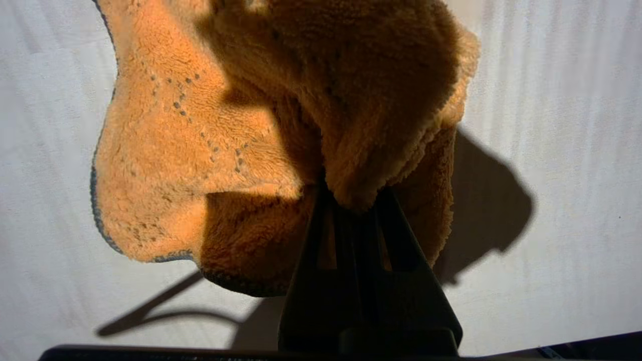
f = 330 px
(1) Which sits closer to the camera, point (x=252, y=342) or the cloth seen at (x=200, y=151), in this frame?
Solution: That's the cloth seen at (x=200, y=151).
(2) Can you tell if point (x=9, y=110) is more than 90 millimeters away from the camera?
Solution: Yes.
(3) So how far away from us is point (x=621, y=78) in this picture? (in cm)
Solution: 14.7 centimeters or so.
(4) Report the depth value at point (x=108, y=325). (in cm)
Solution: I'd estimate 17.9 centimeters.
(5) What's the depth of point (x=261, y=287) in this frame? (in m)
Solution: Roughly 0.129 meters.
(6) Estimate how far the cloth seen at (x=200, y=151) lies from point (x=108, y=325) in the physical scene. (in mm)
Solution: I get 128 millimeters.
